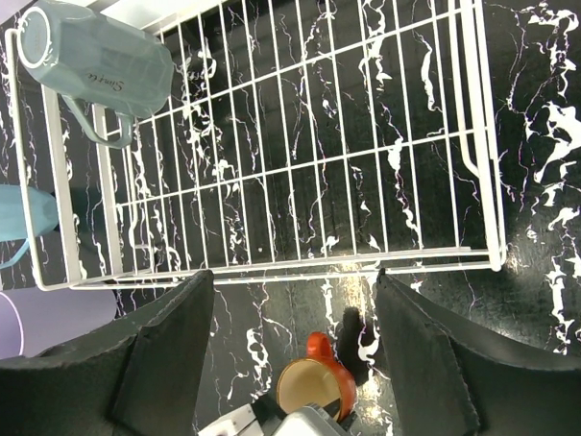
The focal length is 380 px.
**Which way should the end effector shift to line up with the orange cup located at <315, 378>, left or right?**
Right

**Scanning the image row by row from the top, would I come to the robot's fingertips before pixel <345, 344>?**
Yes

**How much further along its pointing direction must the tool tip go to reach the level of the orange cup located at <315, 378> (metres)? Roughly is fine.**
0.03 m

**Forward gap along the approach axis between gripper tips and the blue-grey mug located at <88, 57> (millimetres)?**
230 mm

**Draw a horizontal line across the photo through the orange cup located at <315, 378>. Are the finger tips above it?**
Yes

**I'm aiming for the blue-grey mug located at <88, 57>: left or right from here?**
Left

